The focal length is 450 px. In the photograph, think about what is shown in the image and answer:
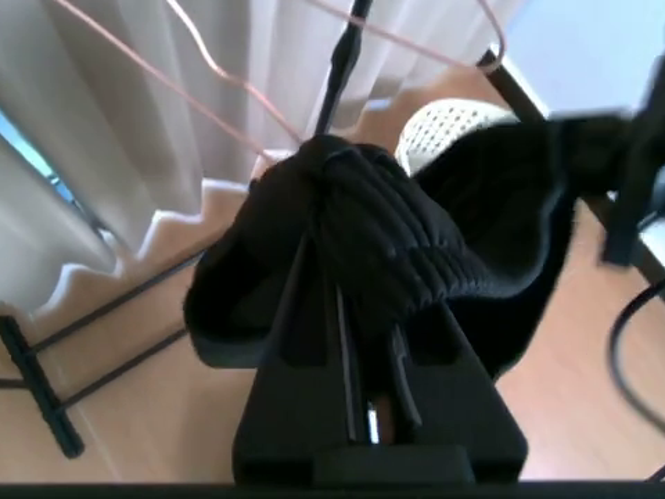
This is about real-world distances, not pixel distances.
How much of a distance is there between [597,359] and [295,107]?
1.201 m

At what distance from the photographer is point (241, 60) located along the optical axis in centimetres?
83.1

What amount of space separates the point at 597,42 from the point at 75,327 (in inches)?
64.81

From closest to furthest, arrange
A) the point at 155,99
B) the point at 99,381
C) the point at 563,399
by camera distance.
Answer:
the point at 155,99, the point at 99,381, the point at 563,399

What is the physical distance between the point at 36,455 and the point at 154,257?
56.9cm

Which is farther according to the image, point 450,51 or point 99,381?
point 450,51

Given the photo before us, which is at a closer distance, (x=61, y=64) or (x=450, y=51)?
(x=61, y=64)

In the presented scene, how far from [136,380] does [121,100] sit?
2.428ft

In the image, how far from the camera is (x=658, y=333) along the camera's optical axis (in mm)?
1501

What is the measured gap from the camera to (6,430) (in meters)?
1.079

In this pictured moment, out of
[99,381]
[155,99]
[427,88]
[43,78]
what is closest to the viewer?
[43,78]

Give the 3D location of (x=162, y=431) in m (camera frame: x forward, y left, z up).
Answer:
(1.144, 0.438, -0.470)

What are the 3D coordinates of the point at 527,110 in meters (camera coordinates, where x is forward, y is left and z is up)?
(1.614, -0.687, 0.493)

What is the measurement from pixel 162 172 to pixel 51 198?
0.276 metres

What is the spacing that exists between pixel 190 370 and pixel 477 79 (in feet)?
4.600

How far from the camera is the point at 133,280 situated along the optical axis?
124.9 centimetres

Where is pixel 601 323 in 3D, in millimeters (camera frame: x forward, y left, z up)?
(1475, -867, -239)

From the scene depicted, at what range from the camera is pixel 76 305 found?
3.939 ft

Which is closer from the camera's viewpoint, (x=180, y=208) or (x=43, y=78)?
(x=43, y=78)

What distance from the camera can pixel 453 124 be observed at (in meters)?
1.324

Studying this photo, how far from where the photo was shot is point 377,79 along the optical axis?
1.375 meters

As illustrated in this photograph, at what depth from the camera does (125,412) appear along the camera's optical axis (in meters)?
1.141

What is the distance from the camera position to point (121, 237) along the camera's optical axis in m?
1.104
